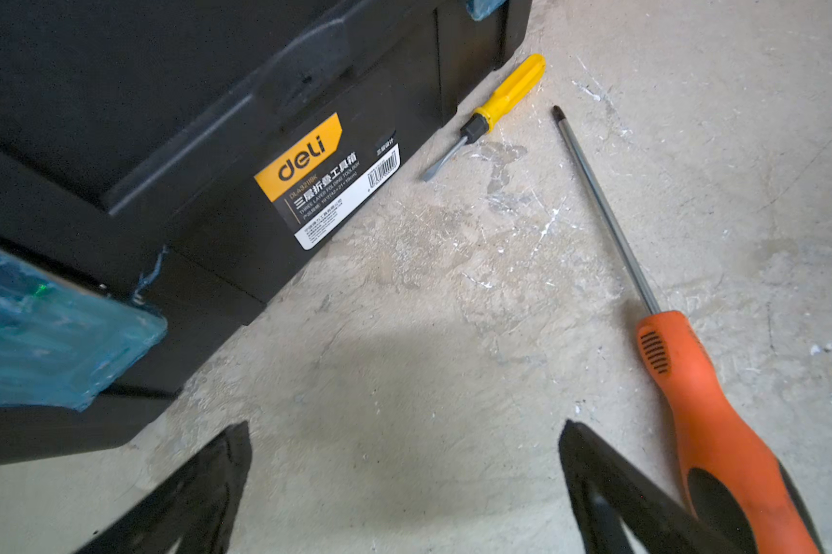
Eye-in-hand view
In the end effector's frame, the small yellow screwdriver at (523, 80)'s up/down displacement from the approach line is 3.6 in up.
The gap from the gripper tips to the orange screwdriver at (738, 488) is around 4.9 in.
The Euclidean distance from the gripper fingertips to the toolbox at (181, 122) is 4.8 in.
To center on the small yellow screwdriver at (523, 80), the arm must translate right.
